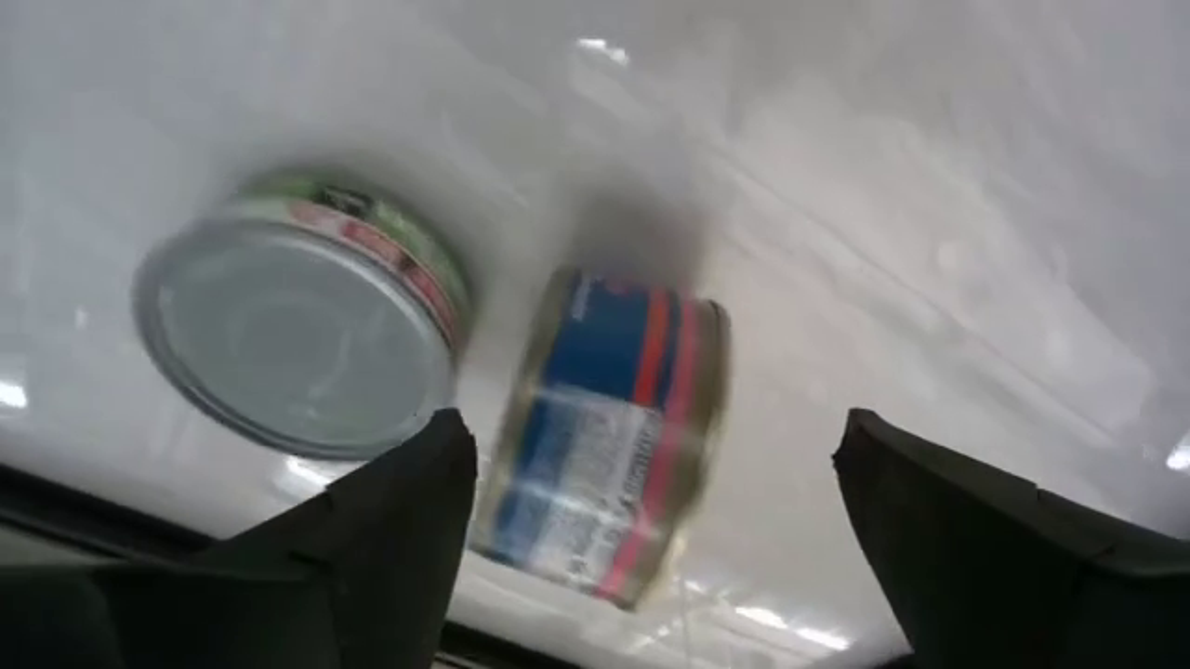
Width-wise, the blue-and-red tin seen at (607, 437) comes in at 37 mm.
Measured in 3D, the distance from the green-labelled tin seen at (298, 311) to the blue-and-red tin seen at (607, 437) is 87 mm.
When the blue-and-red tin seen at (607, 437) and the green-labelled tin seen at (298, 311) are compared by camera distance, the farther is the green-labelled tin.
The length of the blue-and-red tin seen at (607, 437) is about 64 mm.
